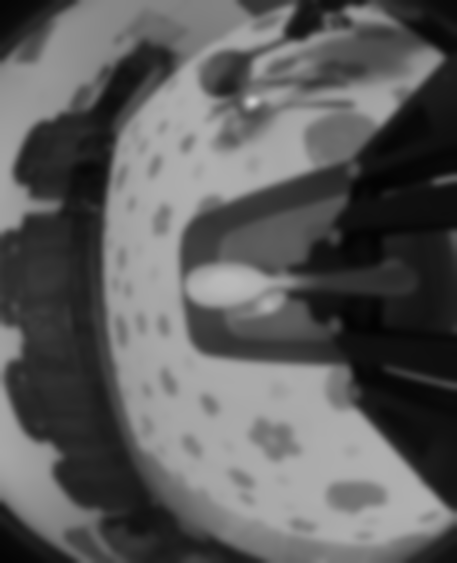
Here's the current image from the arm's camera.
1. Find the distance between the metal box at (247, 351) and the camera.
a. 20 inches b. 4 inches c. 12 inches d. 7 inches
d
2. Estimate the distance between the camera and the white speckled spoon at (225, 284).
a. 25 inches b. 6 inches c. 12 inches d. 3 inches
b
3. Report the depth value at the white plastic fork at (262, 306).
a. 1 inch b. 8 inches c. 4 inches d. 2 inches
b
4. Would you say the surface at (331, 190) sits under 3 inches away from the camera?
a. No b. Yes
a
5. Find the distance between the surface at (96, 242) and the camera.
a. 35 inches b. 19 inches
a
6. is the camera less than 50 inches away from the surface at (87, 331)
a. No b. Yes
b
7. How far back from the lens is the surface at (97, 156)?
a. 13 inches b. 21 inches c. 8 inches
b
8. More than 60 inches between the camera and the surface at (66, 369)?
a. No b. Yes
a
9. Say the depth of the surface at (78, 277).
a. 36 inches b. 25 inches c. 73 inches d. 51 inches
a
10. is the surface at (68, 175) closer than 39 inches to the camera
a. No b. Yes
b
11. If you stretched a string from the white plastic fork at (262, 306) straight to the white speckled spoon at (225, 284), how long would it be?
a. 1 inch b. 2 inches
b
